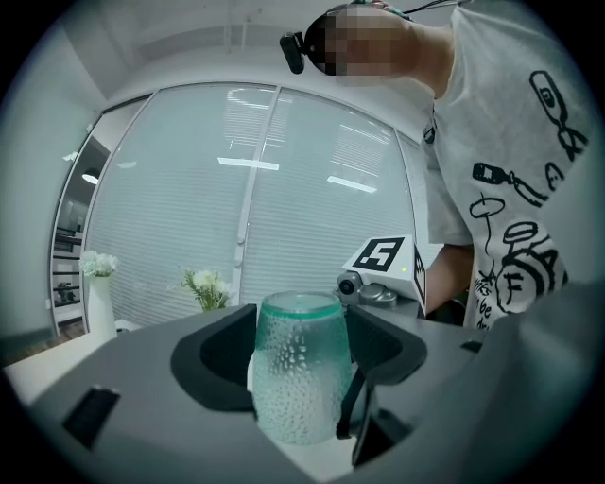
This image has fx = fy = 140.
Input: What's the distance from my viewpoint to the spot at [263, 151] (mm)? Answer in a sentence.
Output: Measured from the camera, the spot at [263, 151] is 674 millimetres away.
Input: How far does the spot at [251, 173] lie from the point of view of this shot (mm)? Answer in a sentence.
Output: Relative to the camera, the spot at [251, 173] sits at a depth of 640 millimetres.
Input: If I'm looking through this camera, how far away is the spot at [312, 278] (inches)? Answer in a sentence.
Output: Along the camera's viewing axis, the spot at [312, 278] is 25.1 inches out.
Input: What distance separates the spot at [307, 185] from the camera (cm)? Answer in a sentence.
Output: The spot at [307, 185] has a depth from the camera of 70.5 centimetres.
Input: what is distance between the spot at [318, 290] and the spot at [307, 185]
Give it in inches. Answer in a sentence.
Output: A straight line from the spot at [318, 290] to the spot at [307, 185] would be 20.5 inches long.
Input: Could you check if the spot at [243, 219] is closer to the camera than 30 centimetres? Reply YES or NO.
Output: NO
